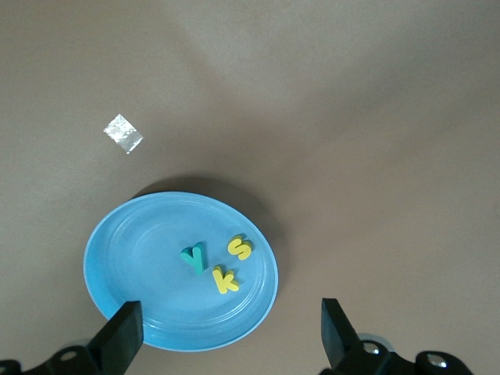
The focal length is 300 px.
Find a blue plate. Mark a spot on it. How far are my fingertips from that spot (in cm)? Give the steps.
Where the fingertips would meet: pixel (233, 305), depth ~ 16.4 cm
Blue plate: pixel (133, 262), depth ~ 32.1 cm
Forward = object depth - fingertip depth = 32.1 - 16.4 = 15.7 cm
Right of the fingertips ~ -11.7 cm
Down from the fingertips ~ 1.4 cm
Straight-line distance = sqrt(forward**2 + right**2 + down**2) = sqrt(15.7**2 + (-11.7)**2 + 1.4**2) = 19.6 cm
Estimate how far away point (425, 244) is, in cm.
32.2
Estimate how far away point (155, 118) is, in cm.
27.2
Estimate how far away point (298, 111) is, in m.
0.270
